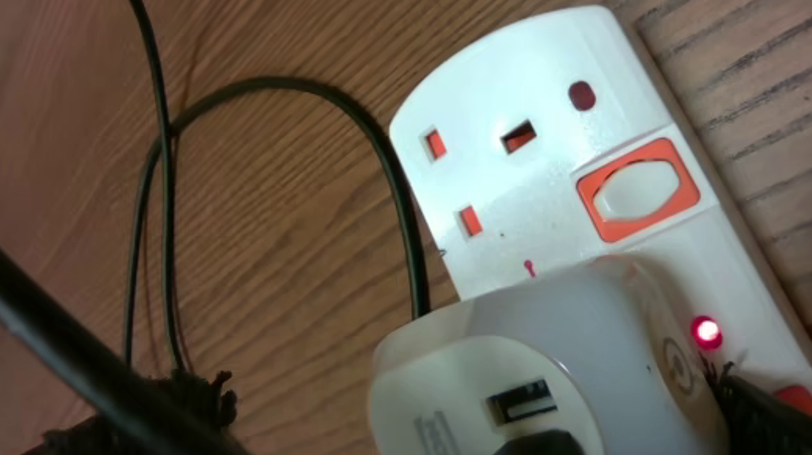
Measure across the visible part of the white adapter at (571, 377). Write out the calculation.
Actual size ≈ 6.2 cm
Opposite edges: (376, 377), (703, 377)
Size in the image = 703 - 376 = 327 px
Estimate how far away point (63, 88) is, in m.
0.335
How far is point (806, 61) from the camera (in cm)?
10.7
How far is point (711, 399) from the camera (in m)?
0.087
